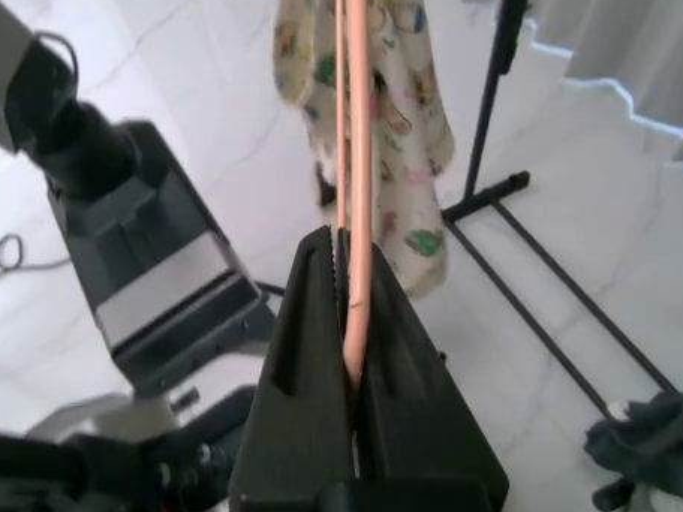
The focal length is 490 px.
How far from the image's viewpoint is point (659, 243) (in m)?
1.267

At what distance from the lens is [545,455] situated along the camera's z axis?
103.3 cm

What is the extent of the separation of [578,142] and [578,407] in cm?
77.5

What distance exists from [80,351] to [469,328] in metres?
0.987

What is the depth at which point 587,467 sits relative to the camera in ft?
3.333

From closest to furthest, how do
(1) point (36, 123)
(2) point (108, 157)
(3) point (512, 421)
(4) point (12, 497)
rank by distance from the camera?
(4) point (12, 497) < (1) point (36, 123) < (2) point (108, 157) < (3) point (512, 421)

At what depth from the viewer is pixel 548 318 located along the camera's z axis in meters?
1.188

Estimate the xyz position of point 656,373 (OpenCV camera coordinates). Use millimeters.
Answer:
(678, 255, 1095)

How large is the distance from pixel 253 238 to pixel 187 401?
0.972m

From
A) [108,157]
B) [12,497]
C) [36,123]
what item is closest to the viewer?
[12,497]

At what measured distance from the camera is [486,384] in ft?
3.669

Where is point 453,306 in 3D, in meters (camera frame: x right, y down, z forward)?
(0.273, 0.125, 1.222)

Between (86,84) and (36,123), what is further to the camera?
(86,84)

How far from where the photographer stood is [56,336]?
120.9 cm

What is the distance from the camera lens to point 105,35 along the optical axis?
1.916 meters

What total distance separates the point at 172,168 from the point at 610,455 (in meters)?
0.696

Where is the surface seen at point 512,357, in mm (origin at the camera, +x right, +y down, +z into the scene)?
(392, 234, 1146)

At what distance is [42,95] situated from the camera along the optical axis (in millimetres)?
389

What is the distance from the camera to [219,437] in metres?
0.399

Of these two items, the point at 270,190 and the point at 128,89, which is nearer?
the point at 270,190

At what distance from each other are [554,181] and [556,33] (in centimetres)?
56.7

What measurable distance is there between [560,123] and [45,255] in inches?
62.33
